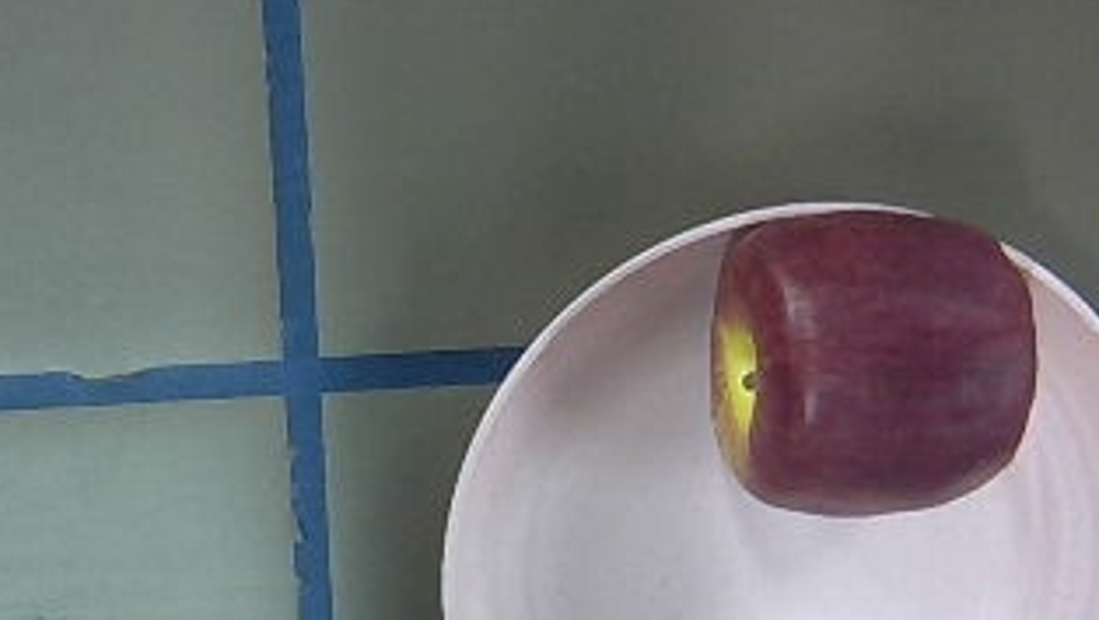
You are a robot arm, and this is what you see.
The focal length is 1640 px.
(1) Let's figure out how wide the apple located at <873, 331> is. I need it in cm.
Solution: 7.6
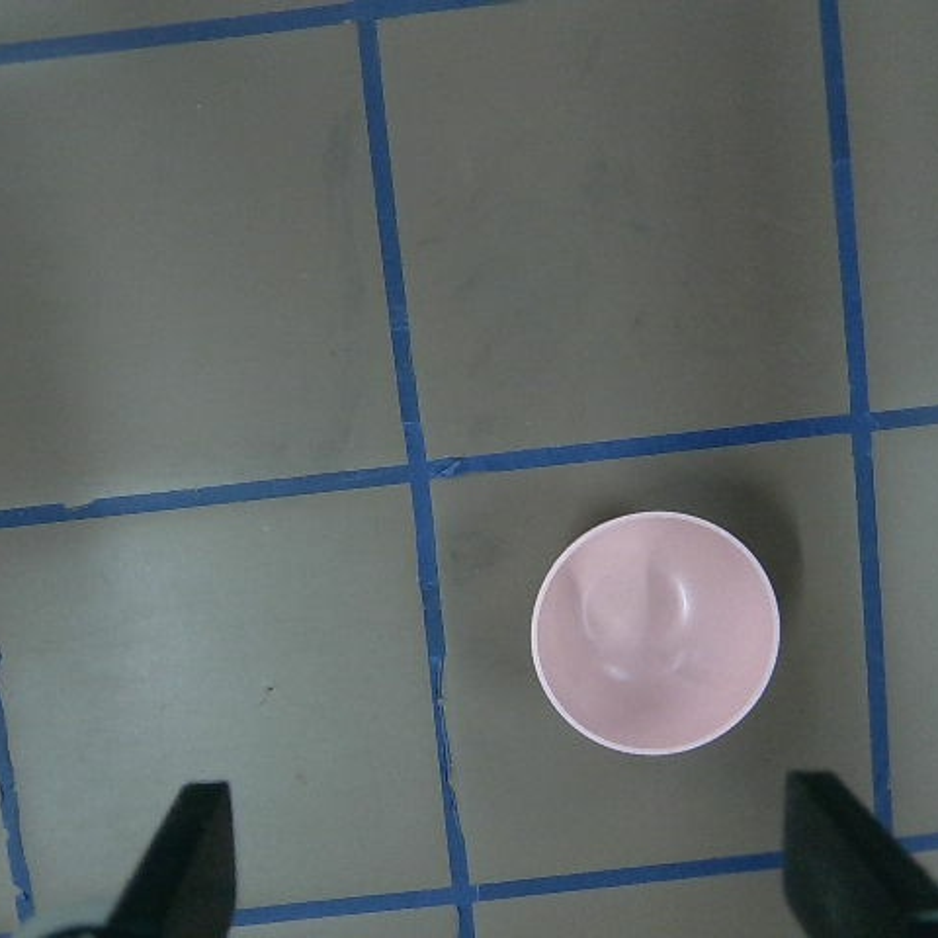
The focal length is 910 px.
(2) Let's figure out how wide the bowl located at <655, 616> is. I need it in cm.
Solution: 12.1
